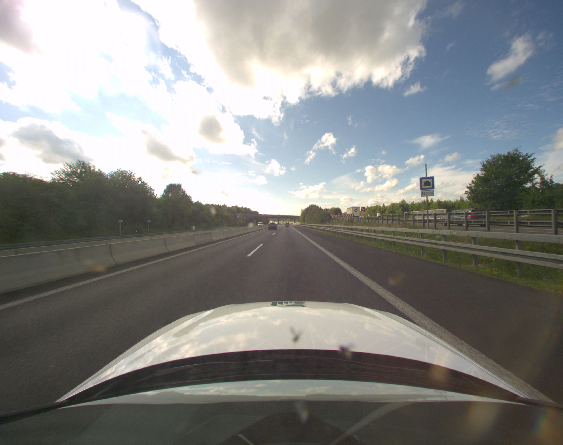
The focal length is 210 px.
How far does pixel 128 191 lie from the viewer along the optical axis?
108ft

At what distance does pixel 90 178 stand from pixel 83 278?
36.9m

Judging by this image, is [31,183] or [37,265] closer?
[37,265]

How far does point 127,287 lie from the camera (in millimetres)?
5117

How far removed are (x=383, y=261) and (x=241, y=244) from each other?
1013 cm

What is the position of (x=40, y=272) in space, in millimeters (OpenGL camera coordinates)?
(-6521, -1337, -5610)

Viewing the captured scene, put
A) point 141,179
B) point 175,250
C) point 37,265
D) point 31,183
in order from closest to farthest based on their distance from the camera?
point 37,265, point 175,250, point 31,183, point 141,179

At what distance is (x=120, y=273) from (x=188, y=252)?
4783mm

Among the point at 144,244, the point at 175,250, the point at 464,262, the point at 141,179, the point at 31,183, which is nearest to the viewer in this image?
the point at 464,262

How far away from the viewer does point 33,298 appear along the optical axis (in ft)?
14.6

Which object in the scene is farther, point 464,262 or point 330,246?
point 330,246

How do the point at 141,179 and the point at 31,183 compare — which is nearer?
the point at 31,183

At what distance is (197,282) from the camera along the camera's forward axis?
543cm

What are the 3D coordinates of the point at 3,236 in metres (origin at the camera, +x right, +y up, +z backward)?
(-26.09, -1.43, -19.51)

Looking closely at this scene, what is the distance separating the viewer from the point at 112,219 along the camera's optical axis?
3079 centimetres

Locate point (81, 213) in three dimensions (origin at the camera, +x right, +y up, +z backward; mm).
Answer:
(-26310, 924, -27162)

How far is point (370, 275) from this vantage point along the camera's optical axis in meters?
5.94

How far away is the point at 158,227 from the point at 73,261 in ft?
140

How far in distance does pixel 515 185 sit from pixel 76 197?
5515cm

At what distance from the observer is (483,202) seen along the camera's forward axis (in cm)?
2870

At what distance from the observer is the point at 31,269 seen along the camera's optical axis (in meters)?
5.45

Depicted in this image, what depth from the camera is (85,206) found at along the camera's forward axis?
29180 mm

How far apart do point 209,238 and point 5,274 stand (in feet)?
42.7
